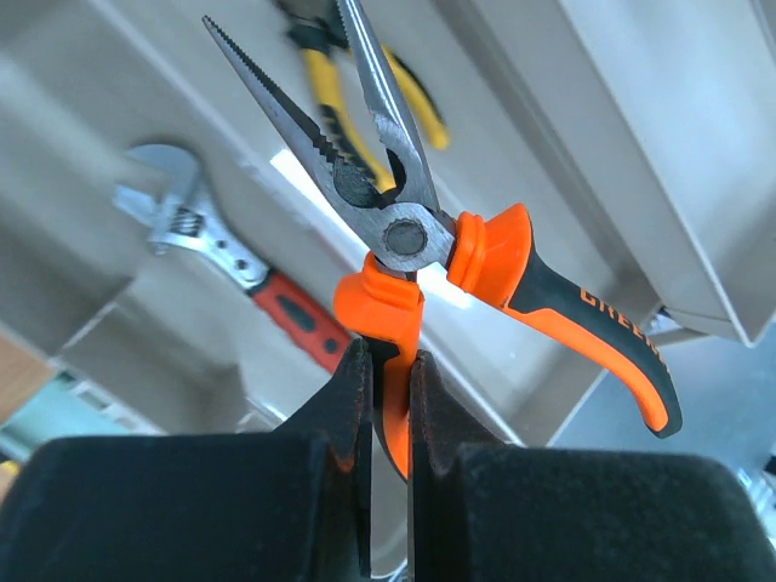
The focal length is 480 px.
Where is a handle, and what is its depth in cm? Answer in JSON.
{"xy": [313, 330], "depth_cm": 38.2}
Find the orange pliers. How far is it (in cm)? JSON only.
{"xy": [491, 260], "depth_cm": 10.7}
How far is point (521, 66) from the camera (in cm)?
22.6
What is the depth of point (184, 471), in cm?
3.2
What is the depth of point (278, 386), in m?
0.394
